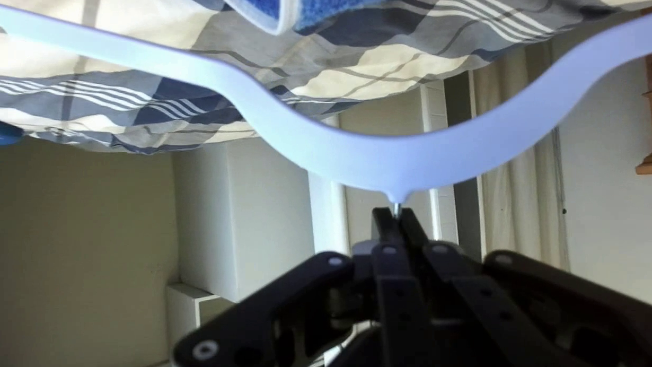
In the actual world, pixel (120, 308) is how far from pixel (206, 128)? Give it in centimetres. Round it. Answer in JSON. Answer: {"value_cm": 146}
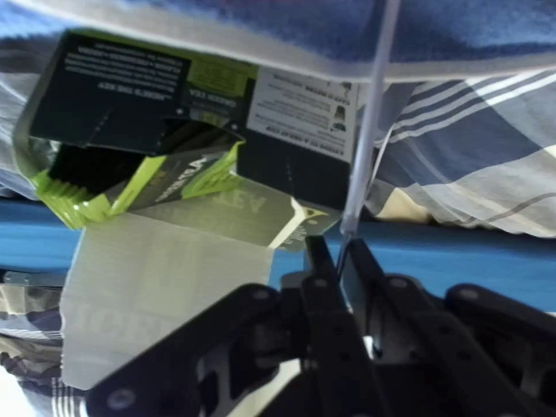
In the actual world, pixel (228, 307) is how far from pixel (530, 318)? Give it in centimetres. Round it. Answer in JSON. Answer: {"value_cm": 8}
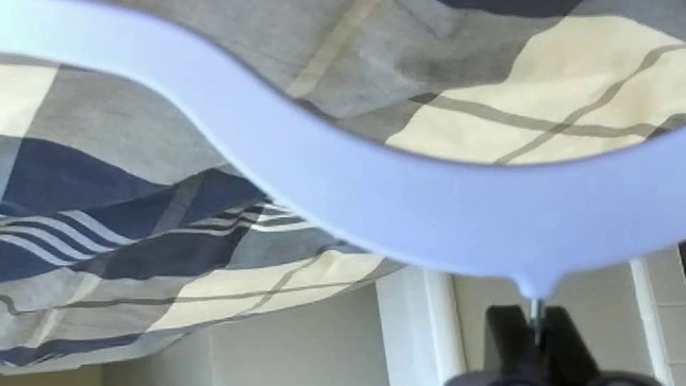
In the actual world, pixel (317, 273) is how far from pixel (186, 16)? Give it in centimetres. Round it. Answer in JSON. Answer: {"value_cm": 39}
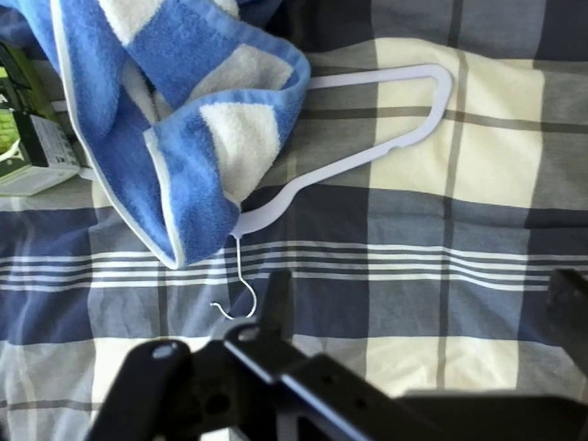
In the actual world, pixel (195, 236) is how far from pixel (43, 339)? Give it in centimetres. Round it. Answer in JSON. Answer: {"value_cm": 28}
